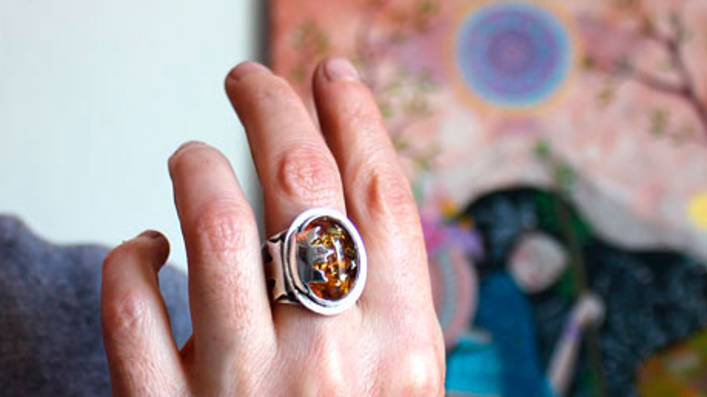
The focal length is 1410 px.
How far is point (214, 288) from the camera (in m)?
0.334
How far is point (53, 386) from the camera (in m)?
0.415
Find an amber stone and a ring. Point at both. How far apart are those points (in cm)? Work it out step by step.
Amber stone: at (327, 259), depth ~ 34.0 cm
Ring: at (316, 262), depth ~ 33.8 cm
Gap in the image plane ~ 0.3 cm
Depth gap = 34.0 - 33.8 = 0.2 cm
Distance = sqrt(gap in the image plane**2 + depth gap**2) = sqrt(0.3**2 + 0.2**2) = 0.4 cm
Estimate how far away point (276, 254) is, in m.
0.340
